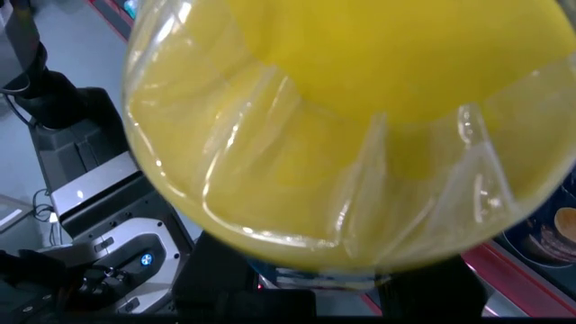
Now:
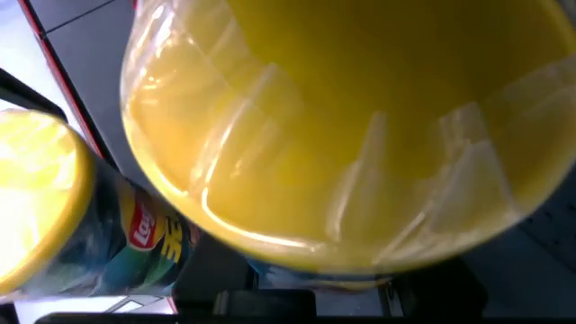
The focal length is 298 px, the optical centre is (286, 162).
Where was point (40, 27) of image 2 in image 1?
out of view
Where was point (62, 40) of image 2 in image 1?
out of view
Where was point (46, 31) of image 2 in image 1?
out of view
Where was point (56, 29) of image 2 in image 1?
out of view
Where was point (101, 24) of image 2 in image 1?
out of view
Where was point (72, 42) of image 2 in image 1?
out of view
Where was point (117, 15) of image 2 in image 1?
out of view
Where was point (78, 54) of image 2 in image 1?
out of view
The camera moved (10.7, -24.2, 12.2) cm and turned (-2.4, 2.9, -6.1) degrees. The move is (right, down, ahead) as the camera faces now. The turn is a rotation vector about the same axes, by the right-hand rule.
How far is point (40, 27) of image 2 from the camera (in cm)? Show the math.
In image 1: out of view, so can't triangulate
Depth: about 47.9 cm
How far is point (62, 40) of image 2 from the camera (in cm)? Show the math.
In image 1: out of view, so can't triangulate
Depth: about 45.1 cm
